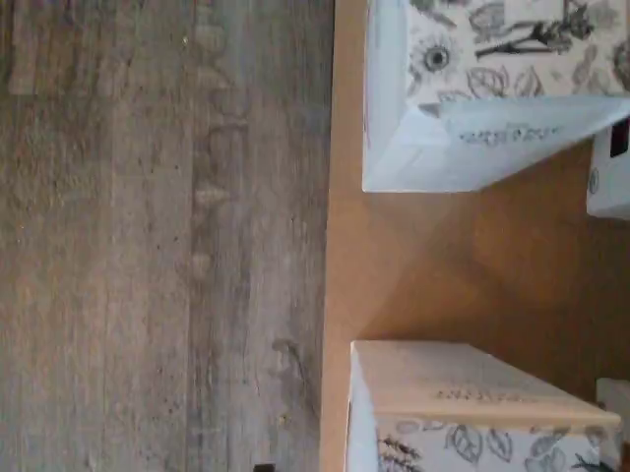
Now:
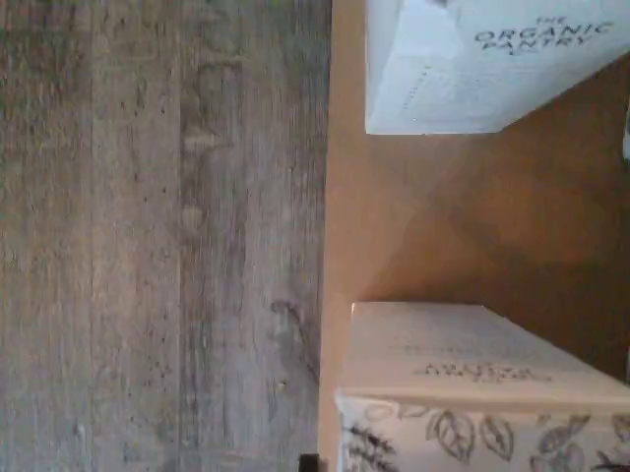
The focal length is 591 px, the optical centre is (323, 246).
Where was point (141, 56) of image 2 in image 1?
[157, 118]
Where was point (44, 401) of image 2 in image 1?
[58, 436]
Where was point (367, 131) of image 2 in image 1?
[363, 189]
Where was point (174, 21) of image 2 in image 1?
[188, 88]
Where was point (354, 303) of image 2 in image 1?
[353, 341]
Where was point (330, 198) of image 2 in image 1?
[330, 247]
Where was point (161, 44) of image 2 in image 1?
[176, 108]
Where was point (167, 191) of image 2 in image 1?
[179, 239]
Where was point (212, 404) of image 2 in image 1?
[216, 438]
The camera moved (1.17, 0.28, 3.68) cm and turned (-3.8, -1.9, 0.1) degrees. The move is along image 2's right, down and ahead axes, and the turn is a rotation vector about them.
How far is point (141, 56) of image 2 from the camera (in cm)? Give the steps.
In image 1: (157, 118)
Lens distortion: small
Corrected for the turn = (157, 118) rotated by (3.8, 1.9, -0.1) degrees = (175, 78)
Disparity in x = 175 - 141 = 34 px
Pixels from centre = 175 - 323 = -148 px
Depth = (focal length * move right - pixels from centre * move ahead) / disparity = (591 * 1.17 - (-148) * 3.68) / 34 = (691.47 - (-544.64)) / 34 = 1236.11 / 34 = 36.4 cm
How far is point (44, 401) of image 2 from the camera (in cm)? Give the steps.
In image 1: (58, 436)
Lens distortion: small
Corrected for the turn = (58, 436) rotated by (3.8, 1.9, -0.1) degrees = (86, 392)
Disparity in x = 86 - 44 = 42 px
Pixels from centre = 86 - 323 = -237 px
Depth = (focal length * move right - pixels from centre * move ahead) / disparity = (591 * 1.17 - (-237) * 3.68) / 42 = (691.47 - (-872.16)) / 42 = 1563.63 / 42 = 37.2 cm
